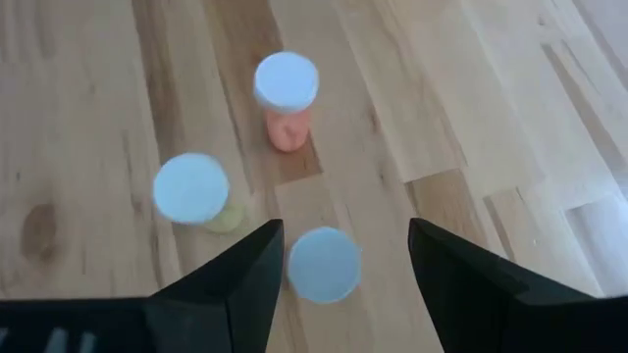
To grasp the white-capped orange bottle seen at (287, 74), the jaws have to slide left.
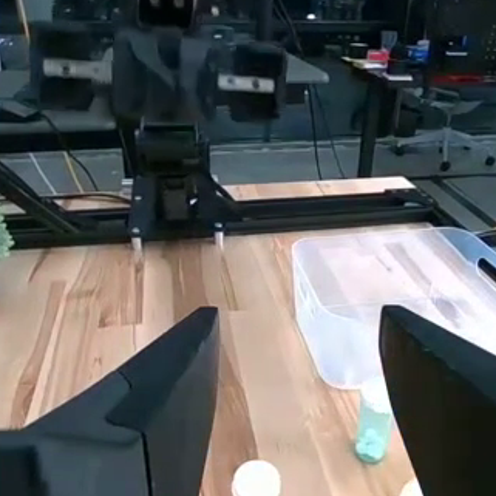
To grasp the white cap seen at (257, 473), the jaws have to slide left.
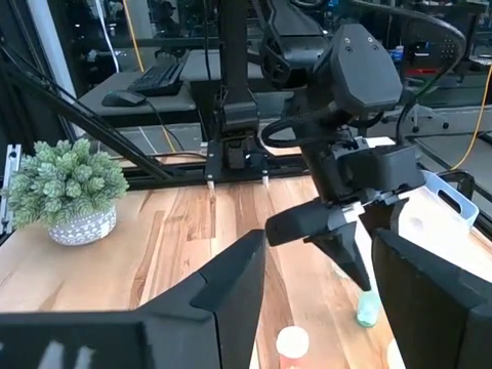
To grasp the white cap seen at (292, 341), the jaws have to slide left.
